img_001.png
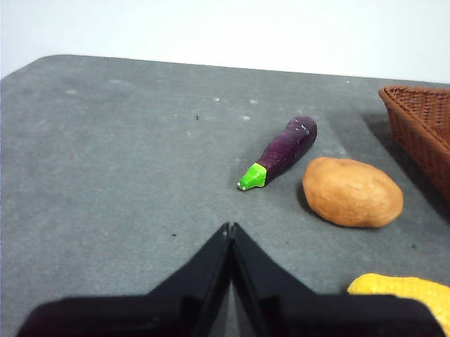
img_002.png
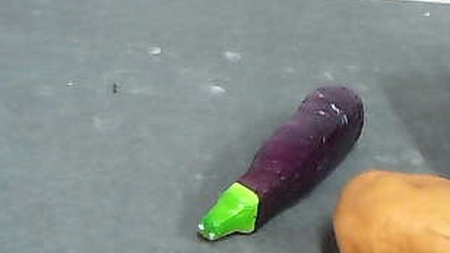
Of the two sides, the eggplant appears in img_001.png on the right.
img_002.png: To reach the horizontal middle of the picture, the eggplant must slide left.
